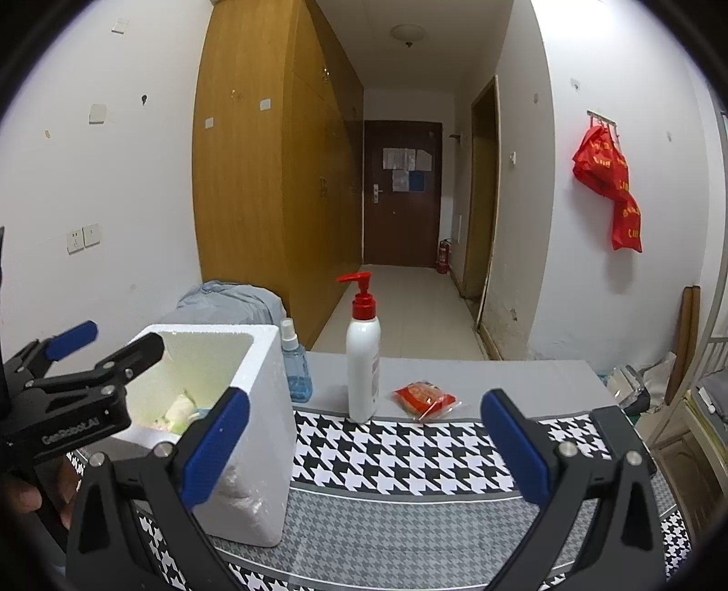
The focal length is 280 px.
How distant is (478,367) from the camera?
462mm

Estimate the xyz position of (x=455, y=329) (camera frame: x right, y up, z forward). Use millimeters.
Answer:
(730, -158, 2156)

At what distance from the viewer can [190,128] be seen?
108.4cm

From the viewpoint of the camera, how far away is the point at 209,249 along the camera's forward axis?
138.7 centimetres

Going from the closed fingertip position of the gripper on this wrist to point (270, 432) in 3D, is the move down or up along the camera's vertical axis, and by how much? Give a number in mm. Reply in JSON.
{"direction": "down", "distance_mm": 70}

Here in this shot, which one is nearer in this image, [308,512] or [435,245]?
[308,512]

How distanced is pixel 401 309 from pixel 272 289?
136.7 centimetres

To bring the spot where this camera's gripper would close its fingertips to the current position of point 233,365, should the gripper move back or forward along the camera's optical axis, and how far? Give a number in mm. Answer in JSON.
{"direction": "forward", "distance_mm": 141}

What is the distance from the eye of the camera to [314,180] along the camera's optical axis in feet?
5.366

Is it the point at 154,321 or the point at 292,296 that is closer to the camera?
the point at 154,321

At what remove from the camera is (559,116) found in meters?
0.773

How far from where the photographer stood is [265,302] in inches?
52.23

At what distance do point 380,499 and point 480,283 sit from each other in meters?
2.663

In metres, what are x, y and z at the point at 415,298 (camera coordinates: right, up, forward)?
(0.503, 0.112, 2.750)

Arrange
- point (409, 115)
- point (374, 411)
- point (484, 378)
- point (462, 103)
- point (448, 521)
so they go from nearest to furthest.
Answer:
1. point (448, 521)
2. point (374, 411)
3. point (484, 378)
4. point (462, 103)
5. point (409, 115)

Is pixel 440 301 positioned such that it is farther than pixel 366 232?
No

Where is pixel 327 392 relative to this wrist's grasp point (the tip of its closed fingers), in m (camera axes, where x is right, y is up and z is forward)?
(-0.059, -0.091, 0.287)

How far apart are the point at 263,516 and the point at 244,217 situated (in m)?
1.399

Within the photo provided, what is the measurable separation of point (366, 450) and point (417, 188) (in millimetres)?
3597

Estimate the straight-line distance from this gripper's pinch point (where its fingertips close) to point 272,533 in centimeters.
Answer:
18.5

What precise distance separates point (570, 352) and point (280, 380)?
1.531 metres

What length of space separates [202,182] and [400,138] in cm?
279.7

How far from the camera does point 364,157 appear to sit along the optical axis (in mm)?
3295

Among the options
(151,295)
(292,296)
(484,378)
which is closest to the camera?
(484,378)

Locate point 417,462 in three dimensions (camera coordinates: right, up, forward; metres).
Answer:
(0.063, -0.182, 0.294)

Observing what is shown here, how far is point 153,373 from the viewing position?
23.7cm

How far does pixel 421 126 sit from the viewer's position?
3016 mm
